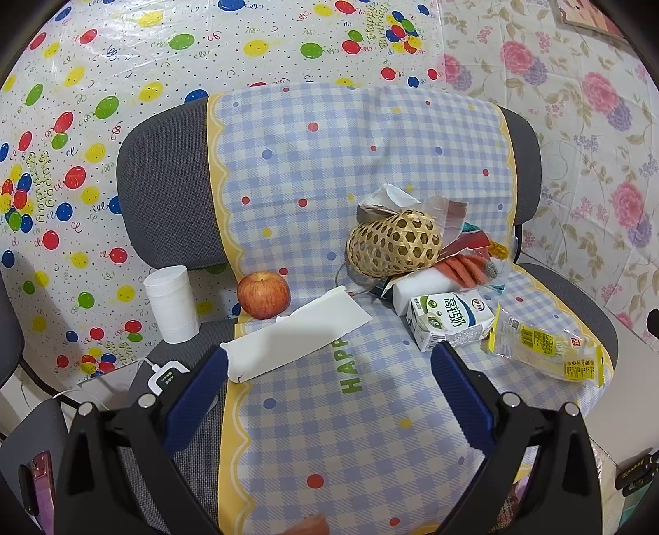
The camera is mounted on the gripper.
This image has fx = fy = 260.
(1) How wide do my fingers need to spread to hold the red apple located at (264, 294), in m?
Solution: 0.079
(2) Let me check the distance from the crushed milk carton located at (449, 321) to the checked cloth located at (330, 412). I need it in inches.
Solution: 7.2
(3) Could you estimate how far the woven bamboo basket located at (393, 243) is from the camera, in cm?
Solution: 28.0
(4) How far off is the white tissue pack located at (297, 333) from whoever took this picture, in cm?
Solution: 35.0
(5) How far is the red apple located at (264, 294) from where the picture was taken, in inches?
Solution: 14.3
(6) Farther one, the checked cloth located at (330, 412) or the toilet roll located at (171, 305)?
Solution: toilet roll
